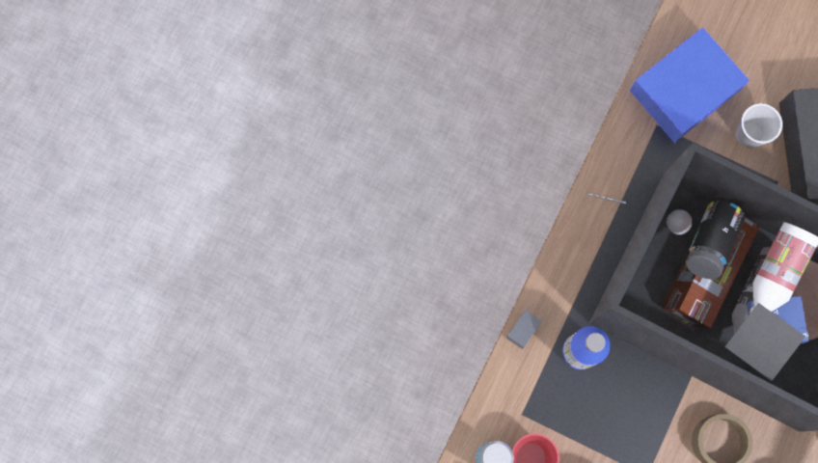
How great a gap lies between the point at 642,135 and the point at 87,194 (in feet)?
4.76

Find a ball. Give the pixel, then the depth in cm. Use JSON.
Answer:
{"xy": [679, 222], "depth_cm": 214.3}

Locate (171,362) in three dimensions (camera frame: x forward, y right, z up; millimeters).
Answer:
(2959, -565, -311)

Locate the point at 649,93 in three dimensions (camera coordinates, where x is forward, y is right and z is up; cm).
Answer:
(216.4, 41.9, 24.1)

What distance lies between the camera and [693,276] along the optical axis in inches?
82.45

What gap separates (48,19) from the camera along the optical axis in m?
3.11

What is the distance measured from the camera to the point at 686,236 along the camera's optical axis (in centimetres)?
218.1

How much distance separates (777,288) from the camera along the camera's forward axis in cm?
198.2

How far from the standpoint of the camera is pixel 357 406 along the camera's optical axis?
9.654 feet

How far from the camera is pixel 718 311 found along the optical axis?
6.884 feet

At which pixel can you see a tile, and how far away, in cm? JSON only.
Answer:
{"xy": [765, 341], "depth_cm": 198.9}

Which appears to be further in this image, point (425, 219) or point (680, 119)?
point (425, 219)

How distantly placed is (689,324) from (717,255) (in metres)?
0.19

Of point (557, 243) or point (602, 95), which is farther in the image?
point (602, 95)

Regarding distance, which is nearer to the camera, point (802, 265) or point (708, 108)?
point (802, 265)

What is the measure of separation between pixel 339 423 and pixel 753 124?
4.068ft

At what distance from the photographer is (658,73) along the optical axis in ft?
7.12

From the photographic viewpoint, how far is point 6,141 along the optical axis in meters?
3.05

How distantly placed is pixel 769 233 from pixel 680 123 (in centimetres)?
25.1
